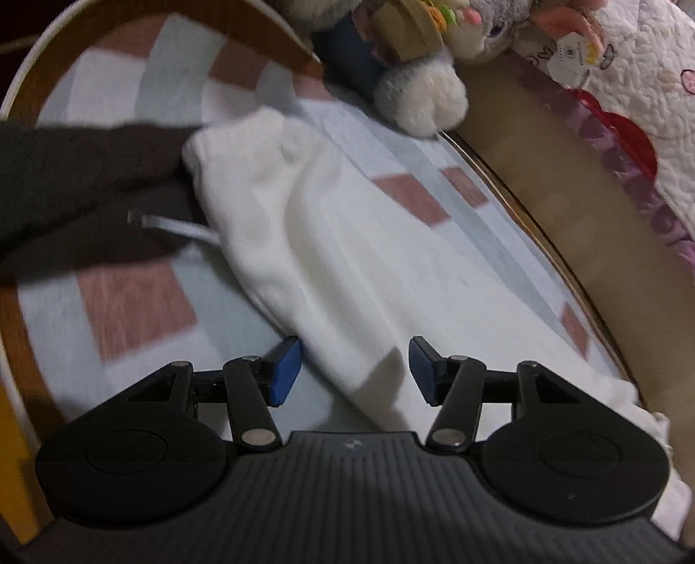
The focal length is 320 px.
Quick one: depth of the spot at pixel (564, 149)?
In this image, the depth of the spot at pixel (564, 149) is roughly 16.3 in.
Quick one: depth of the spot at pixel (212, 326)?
In this image, the depth of the spot at pixel (212, 326) is roughly 5.4 in.
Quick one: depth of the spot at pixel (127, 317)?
In this image, the depth of the spot at pixel (127, 317) is roughly 4.6 in.
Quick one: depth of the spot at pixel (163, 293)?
In this image, the depth of the spot at pixel (163, 293) is roughly 5.2 in.
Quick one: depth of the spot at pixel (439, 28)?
In this image, the depth of the spot at pixel (439, 28) is roughly 11.7 in.
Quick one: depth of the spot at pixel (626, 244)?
In this image, the depth of the spot at pixel (626, 244) is roughly 14.8 in.
